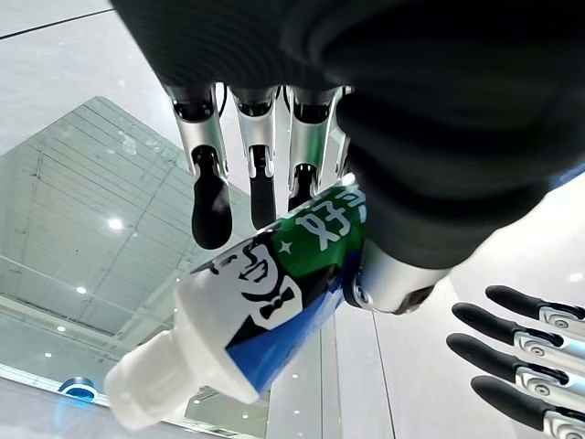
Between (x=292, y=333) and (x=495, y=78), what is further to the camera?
(x=292, y=333)

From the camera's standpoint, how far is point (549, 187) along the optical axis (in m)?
0.058

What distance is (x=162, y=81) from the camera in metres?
0.080

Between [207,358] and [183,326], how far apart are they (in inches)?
0.40

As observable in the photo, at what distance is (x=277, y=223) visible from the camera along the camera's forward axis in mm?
87

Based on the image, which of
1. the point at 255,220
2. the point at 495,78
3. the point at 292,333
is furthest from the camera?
the point at 255,220

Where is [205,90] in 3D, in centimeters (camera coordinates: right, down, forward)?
(-3.3, -5.1, 9.9)

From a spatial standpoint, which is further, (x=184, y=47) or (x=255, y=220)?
(x=255, y=220)

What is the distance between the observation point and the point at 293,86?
70 mm

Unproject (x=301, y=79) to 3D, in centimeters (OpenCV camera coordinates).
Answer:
(0.1, -3.7, 6.7)

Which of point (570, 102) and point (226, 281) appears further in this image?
point (226, 281)

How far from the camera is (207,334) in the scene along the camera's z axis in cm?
6.7

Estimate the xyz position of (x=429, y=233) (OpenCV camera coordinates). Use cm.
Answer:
(2.7, -0.1, 6.0)

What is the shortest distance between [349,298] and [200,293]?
0.148 feet

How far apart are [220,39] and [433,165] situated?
1.94 inches

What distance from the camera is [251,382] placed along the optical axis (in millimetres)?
66

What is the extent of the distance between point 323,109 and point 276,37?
68mm

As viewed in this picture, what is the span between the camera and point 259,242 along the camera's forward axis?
8.0 cm

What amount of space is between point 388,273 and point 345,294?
0.018 m

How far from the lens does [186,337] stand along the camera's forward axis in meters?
0.069

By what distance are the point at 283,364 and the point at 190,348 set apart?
0.078ft

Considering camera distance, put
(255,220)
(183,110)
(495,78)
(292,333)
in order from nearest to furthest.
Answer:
(495,78) < (292,333) < (183,110) < (255,220)

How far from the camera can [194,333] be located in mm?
67
